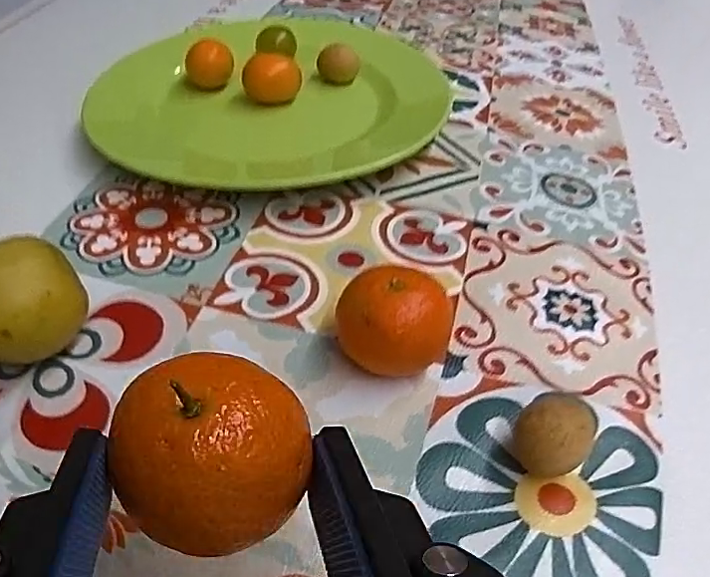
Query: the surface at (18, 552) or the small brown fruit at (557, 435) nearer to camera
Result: the surface at (18, 552)
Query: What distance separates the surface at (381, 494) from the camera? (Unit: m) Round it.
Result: 0.10 metres
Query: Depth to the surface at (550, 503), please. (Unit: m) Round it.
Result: 0.19 metres
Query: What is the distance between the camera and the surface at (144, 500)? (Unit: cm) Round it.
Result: 10 centimetres
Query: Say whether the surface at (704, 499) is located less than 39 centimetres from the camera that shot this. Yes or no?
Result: yes
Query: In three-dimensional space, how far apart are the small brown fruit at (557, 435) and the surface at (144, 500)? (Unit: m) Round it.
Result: 0.13 metres
